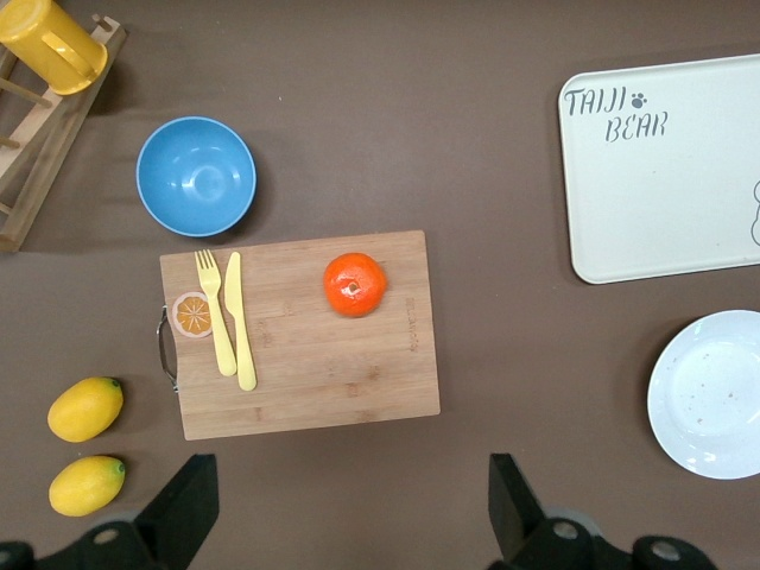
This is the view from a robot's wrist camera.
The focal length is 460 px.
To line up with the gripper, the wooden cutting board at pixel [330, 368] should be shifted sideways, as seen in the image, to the right.
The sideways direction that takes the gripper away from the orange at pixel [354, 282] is right.
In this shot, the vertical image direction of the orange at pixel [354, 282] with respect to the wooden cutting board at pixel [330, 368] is up.
